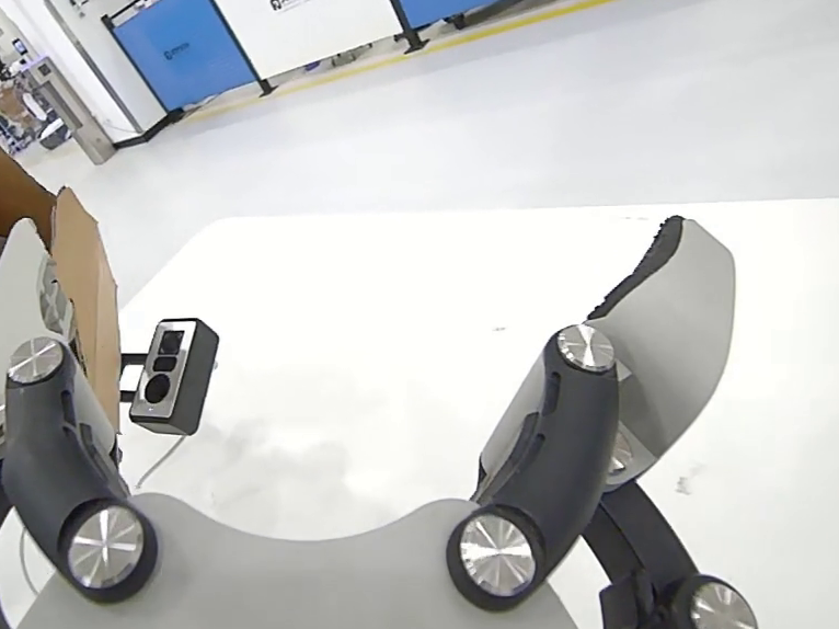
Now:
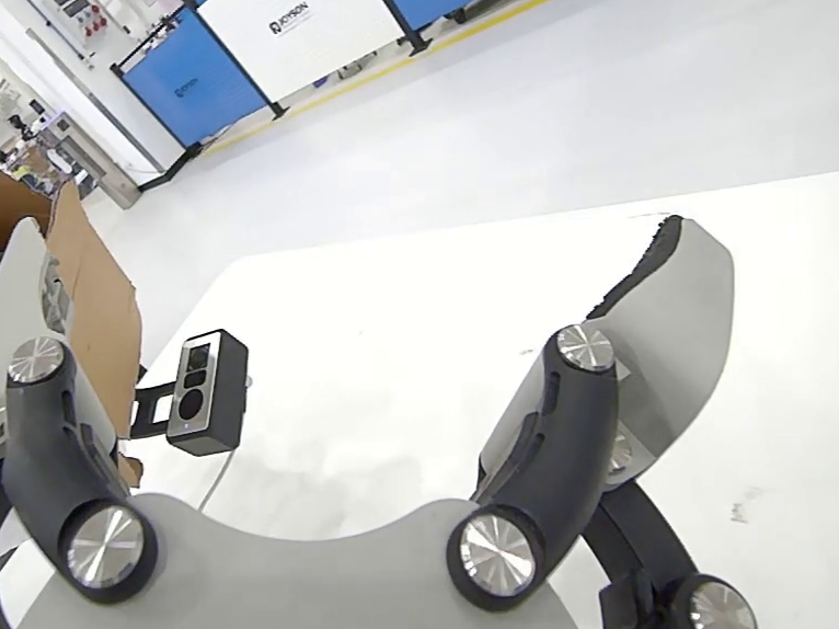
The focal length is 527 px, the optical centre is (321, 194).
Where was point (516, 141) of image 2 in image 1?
[499, 150]
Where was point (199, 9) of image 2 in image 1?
out of view
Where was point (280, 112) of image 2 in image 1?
[268, 89]
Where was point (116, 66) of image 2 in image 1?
[108, 18]
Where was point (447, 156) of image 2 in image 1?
[429, 154]
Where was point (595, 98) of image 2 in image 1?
[580, 118]
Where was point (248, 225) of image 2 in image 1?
[220, 196]
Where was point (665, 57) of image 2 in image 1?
[653, 89]
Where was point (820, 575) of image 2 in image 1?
[770, 555]
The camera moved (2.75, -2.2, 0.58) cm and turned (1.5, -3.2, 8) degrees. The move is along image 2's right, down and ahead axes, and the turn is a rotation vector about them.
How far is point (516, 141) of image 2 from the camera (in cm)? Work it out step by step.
In image 1: (499, 150)
Lens distortion: small
Corrected for the turn = (499, 150) rotated by (-1.5, 3.2, -8) degrees = (525, 136)
Shift in x = 525 - 516 = 9 px, too small to triangulate
Depth: about 187.2 cm
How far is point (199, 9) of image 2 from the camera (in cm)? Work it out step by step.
In image 1: out of view, so can't triangulate
Depth: about 369.9 cm
